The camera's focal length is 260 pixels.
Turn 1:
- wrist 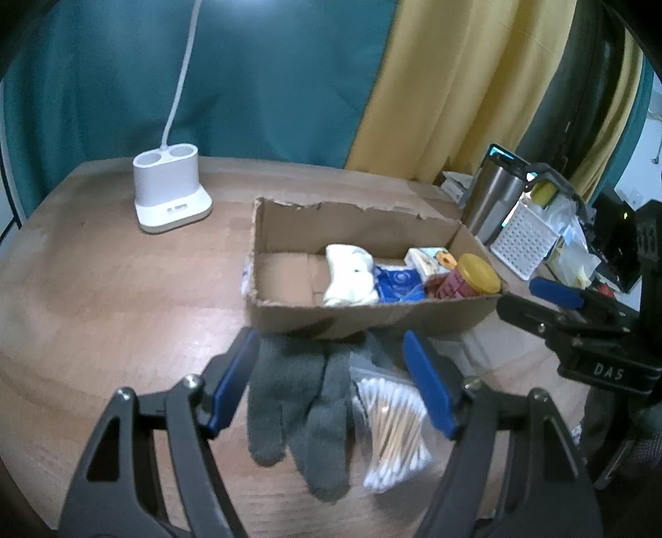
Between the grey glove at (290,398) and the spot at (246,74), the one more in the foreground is the grey glove at (290,398).
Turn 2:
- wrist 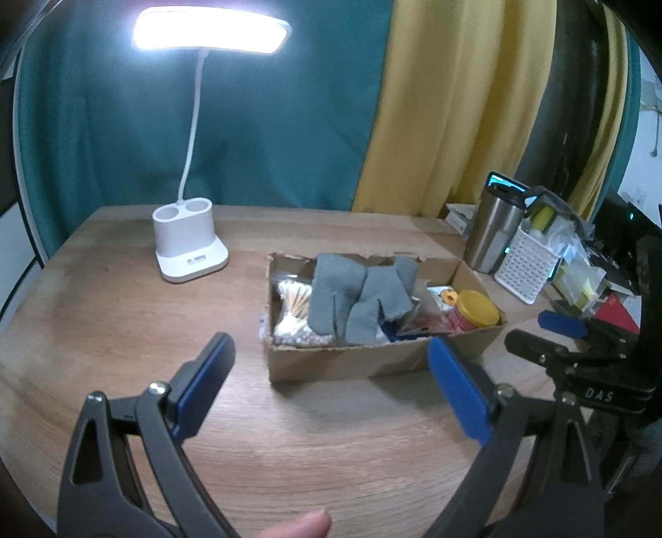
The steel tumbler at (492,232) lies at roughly 38.0 cm from the camera.
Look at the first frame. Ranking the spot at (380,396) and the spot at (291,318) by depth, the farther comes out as the spot at (291,318).
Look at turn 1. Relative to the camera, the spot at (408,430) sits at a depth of 13.4 cm.
